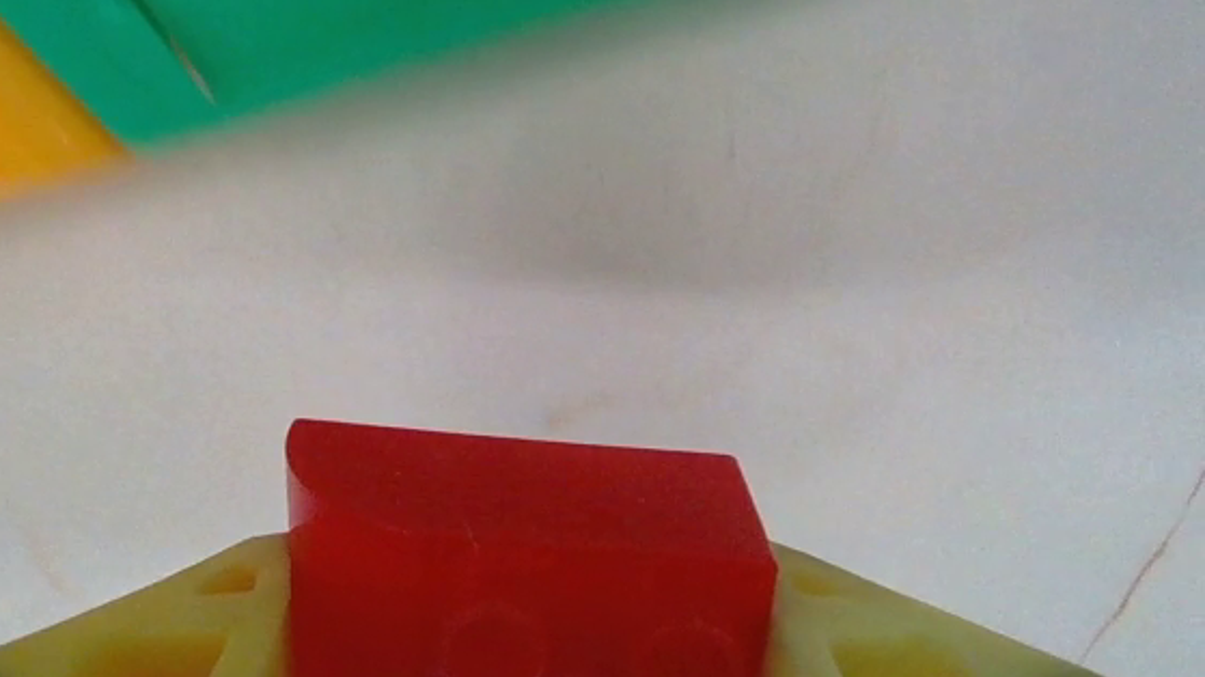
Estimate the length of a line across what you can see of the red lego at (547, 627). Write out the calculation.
Actual size ≈ 4.2 cm
Endpoints: (291, 606), (763, 646)
Apparent size = sqrt((763 - 291)^2 + (646 - 606)^2) = 474 px
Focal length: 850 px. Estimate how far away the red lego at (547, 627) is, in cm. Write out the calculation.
Depth = focal length * actual size / apparent size = 850 * 4.2 / 474 = 7.5 cm
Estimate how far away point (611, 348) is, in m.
0.149
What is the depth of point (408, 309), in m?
0.152
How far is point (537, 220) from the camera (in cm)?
14.7
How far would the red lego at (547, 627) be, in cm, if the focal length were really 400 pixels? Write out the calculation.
Depth = focal length * actual size / apparent size = 400 * 4.2 / 474 = 3.5 cm
